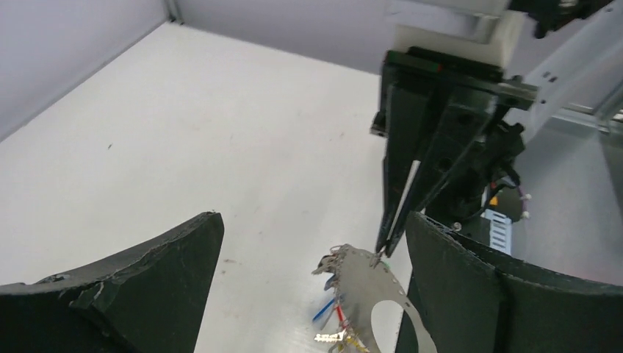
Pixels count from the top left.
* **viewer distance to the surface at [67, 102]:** 60.3 centimetres.
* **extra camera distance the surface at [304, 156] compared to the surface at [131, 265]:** 45.5 centimetres.
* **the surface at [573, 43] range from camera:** 35.5 centimetres.
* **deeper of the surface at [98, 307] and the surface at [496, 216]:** The surface at [496, 216].
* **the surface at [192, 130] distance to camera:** 56.3 centimetres.
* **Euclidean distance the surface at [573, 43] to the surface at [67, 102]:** 80.5 centimetres.
